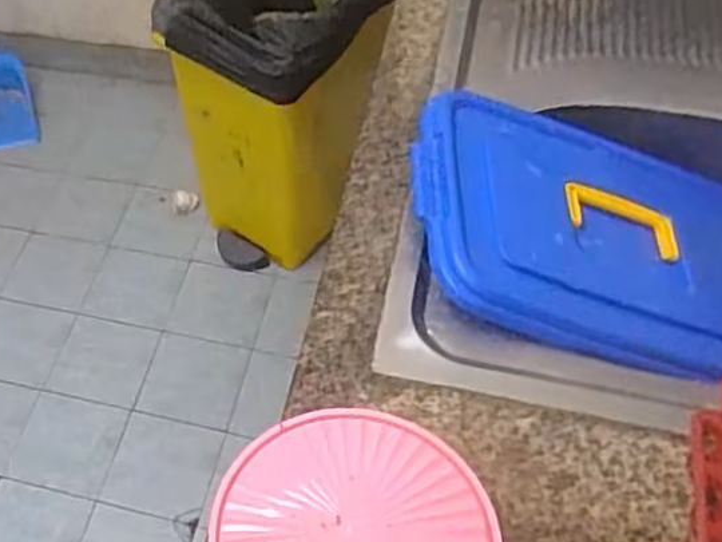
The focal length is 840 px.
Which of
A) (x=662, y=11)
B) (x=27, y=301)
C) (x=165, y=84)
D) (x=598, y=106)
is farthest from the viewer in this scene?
(x=165, y=84)

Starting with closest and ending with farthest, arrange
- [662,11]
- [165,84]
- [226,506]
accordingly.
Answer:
[226,506]
[662,11]
[165,84]

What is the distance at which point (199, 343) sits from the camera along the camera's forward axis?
68.54 inches

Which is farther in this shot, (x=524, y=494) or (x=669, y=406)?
(x=669, y=406)

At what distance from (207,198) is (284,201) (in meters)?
0.178

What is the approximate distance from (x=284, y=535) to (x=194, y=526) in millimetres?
946

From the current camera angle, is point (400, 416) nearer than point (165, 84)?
Yes

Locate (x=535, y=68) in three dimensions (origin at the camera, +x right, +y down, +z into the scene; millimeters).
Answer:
(195, -232, 1031)

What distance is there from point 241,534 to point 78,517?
992mm

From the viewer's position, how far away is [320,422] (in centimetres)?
68.4

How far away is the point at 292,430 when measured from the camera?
0.675m

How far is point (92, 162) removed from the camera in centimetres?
197.0

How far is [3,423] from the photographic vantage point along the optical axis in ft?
5.103

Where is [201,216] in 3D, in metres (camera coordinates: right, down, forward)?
(-0.375, -0.128, 1.927)

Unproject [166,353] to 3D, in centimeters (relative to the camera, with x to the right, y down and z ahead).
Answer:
(-41.0, 17.5, 171.5)

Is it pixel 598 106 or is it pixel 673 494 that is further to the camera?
pixel 598 106

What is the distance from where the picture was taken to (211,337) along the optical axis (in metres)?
1.752

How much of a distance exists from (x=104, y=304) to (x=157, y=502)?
485 mm

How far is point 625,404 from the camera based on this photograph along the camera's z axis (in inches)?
28.92

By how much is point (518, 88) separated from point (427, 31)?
0.126 metres

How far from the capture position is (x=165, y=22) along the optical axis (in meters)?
1.477

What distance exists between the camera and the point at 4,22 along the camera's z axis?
211.8 centimetres

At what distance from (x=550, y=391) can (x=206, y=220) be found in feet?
4.204
